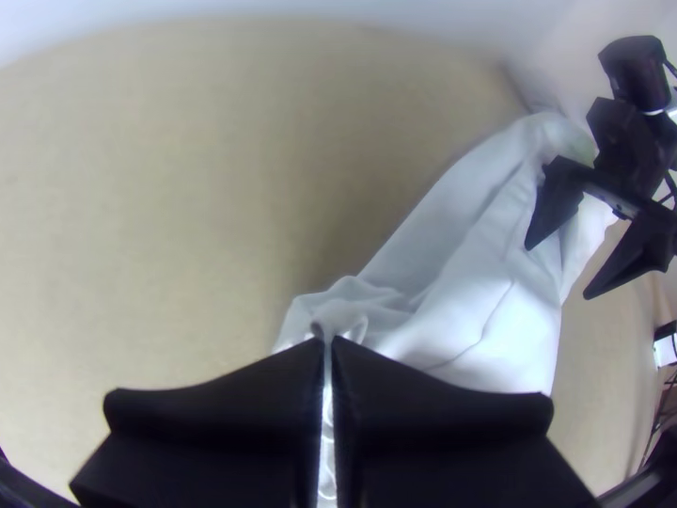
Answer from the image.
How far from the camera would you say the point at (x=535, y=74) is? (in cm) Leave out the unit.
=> 48.0
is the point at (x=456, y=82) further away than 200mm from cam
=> yep
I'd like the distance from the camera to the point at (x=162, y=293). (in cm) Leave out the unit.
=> 14.7
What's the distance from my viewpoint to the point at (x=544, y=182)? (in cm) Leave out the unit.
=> 25.0
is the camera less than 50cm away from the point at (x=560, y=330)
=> yep
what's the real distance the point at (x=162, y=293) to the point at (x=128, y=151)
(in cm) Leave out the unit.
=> 10.1
